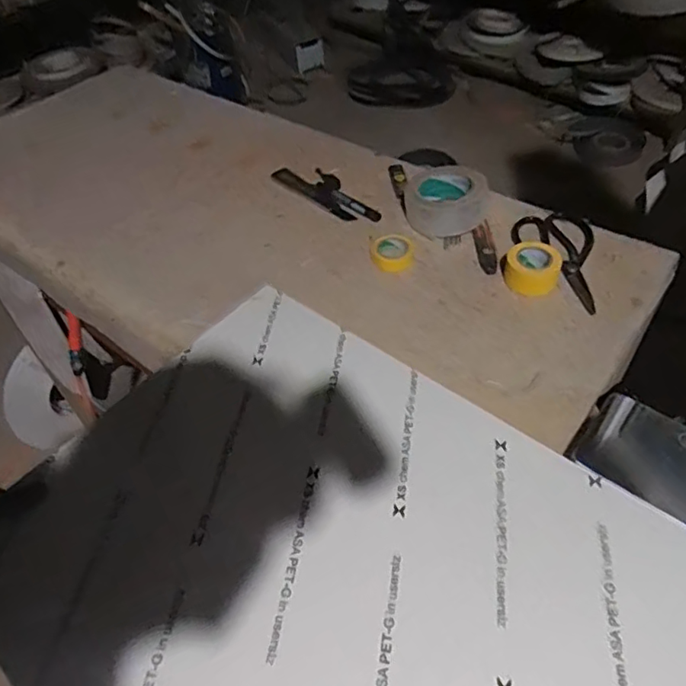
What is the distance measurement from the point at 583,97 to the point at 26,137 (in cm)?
227.9

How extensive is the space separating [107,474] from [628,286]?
25.21 inches

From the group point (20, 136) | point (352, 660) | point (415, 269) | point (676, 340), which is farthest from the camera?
point (676, 340)

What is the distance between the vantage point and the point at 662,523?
0.503m

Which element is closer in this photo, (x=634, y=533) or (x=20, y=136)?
(x=634, y=533)

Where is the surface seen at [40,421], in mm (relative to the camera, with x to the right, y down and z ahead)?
(-829, 216, 1566)

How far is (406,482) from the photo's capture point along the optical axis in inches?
21.34

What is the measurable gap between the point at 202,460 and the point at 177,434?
38 millimetres

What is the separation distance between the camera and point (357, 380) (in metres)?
0.625

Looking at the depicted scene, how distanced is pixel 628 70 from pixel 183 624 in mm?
2730

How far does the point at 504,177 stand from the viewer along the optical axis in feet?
8.783

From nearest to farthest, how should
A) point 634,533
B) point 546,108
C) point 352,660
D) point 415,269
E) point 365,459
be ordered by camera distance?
point 352,660, point 634,533, point 365,459, point 415,269, point 546,108

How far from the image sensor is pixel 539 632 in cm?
45.3

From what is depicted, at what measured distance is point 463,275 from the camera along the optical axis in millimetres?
751

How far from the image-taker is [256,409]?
2.007 feet

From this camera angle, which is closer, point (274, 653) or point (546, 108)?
point (274, 653)

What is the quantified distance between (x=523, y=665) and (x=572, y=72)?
8.851ft

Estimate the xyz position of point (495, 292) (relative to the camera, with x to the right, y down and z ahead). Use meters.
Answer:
(0.193, -0.064, 0.728)

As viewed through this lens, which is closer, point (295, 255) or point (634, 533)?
point (634, 533)

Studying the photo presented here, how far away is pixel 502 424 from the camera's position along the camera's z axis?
1.922 ft

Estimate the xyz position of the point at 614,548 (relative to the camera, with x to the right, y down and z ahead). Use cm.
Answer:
(23.3, 17.6, 49.0)

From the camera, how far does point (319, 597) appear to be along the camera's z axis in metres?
0.480

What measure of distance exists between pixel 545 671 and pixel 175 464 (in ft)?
1.200
